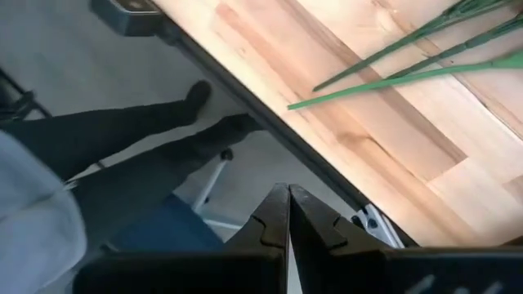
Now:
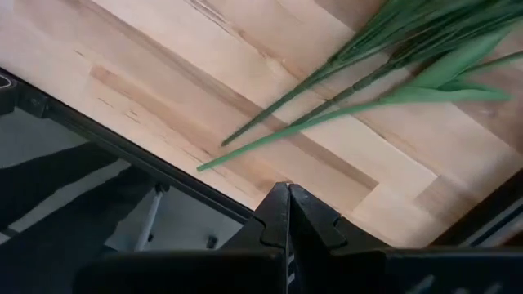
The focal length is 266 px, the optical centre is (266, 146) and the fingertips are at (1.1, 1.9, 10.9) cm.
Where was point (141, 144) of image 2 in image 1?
[240, 79]
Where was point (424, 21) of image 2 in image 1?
out of view
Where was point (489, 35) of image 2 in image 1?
out of view
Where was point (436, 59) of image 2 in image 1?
out of view
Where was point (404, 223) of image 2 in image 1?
[487, 207]
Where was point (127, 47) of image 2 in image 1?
out of view
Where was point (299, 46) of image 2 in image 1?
out of view
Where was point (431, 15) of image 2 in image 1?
out of view
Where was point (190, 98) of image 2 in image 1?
[295, 40]
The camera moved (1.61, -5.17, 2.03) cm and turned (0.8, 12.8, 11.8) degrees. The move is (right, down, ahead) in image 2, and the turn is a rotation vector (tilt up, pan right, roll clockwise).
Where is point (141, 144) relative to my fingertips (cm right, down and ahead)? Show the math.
In image 1: (240, 79)
Lens distortion: small
With the camera's turn undone = (240, 79) rotated by (-0.8, -12.8, -11.8) degrees = (164, 93)
Shift in y = 93 − 144 = -51 px
Pixels from centre = 93 − 146 = -53 px
Depth = (focal length × move down − pixels from centre × move ahead) / shift = (266 × (-5.17) − (-53) × 2.03) / (-51) = (-1375.22 − (-107.59)) / (-51) = -1267.63 / (-51) = 24.9 cm
Right of the camera = (x − centre x) × depth / focal length = (141 − 266) × 24.9 / 266 = -11.7 cm
Down from the camera = (y − centre y) × depth / focal length = (144 − 146) × 24.9 / 266 = -0.2 cm
Offset = (right, down, depth) − fingertips = (-11.7, -0.2, 24.9) − (1.1, 1.9, 10.9) = (-12.8, -2.1, 14.0) cm
If I closed now, would that point be between the fingertips? no
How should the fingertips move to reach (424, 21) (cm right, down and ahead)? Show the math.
In image 1: out of view, so can't triangulate
Depth ≈ 17.3 cm
Right of the camera ≈ 10.4 cm
Down from the camera ≈ -8.3 cm
Offset = (right, down, depth) − fingertips = (10.4, -8.3, 17.3) − (1.1, 1.9, 10.9) = (9.3, -10.2, 6.4) cm
If I closed now, would that point be between the fingertips? no
